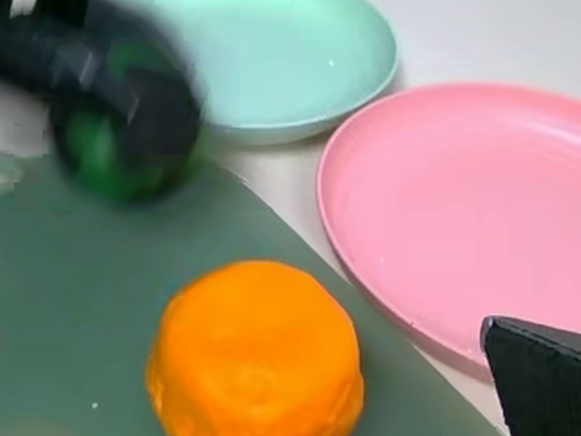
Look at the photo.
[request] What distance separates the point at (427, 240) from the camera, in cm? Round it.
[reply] Approx. 33 centimeters.
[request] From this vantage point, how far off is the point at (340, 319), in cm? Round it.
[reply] Approx. 22 centimeters.
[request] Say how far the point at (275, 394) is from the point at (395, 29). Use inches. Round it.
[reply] Approx. 13 inches.
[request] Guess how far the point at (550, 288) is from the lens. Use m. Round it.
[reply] Approx. 0.32 meters.
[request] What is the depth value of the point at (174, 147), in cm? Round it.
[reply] Approx. 28 centimeters.
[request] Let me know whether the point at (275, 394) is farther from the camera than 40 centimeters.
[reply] No.
